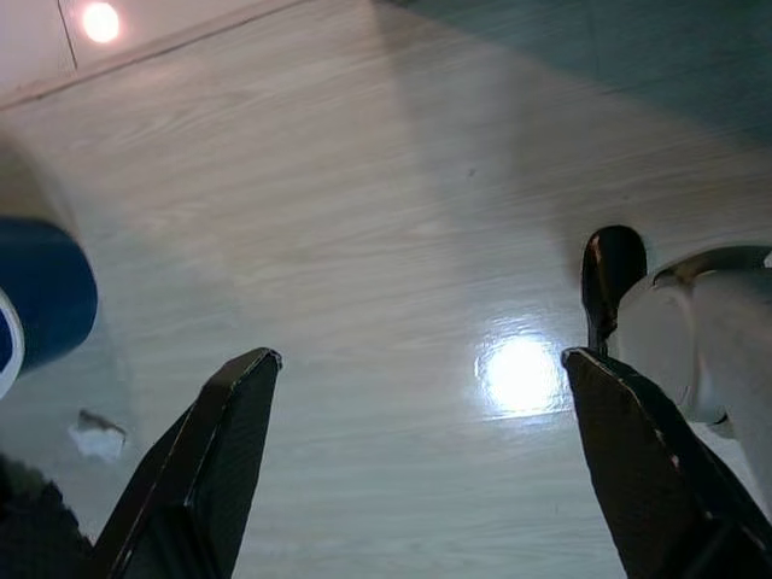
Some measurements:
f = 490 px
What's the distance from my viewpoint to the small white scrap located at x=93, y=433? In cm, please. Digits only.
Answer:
76.4
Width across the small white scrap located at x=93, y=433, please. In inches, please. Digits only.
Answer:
3.4
